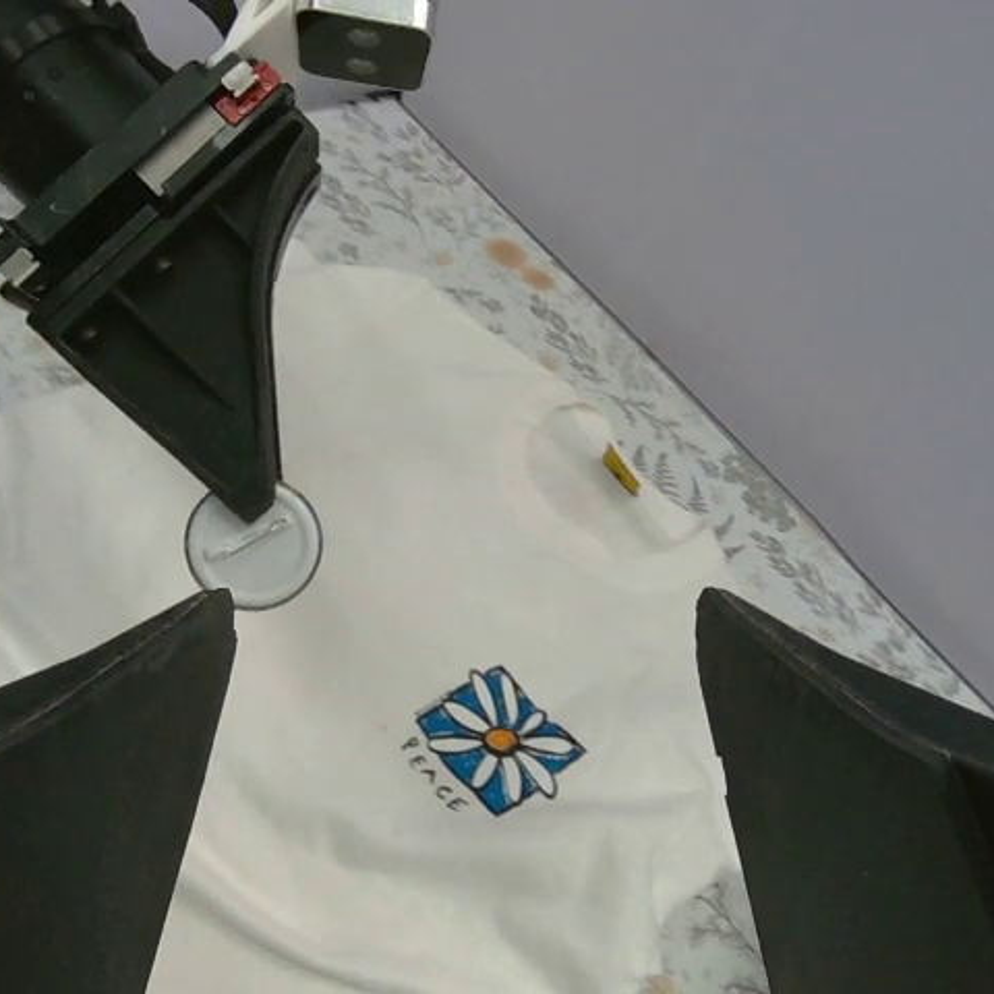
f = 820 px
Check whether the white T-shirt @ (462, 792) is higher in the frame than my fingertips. no
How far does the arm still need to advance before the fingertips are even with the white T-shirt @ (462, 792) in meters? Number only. 0.085
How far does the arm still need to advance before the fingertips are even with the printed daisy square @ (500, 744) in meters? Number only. 0.116
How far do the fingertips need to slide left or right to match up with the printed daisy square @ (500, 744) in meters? 0.018 right
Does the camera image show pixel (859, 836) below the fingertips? yes
